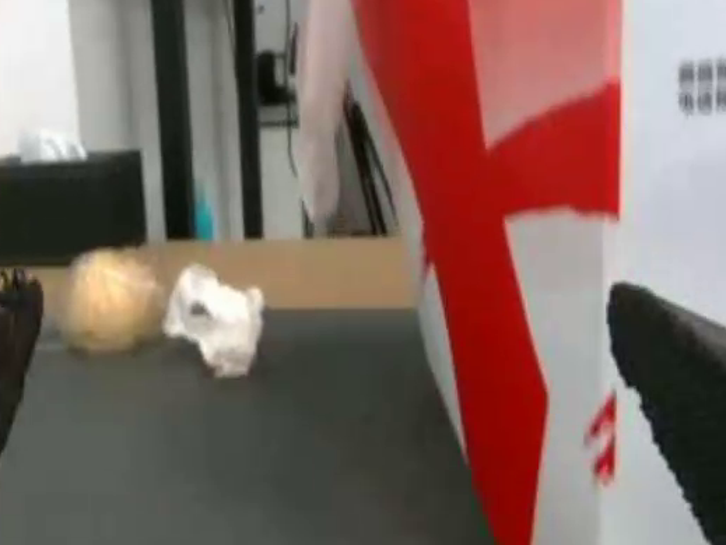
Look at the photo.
Tell me if the spot at pixel (7,357) is beyond 5 cm from the camera. True or false?
Answer: true
Which one is deeper in the image, the spot at pixel (16,129) or the spot at pixel (361,475)?
Answer: the spot at pixel (16,129)
Depth to the spot at pixel (272,193), please.
Answer: ~211.7 cm
So how far away from us is the spot at pixel (463,187) in this picture?
Answer: ~25.4 cm
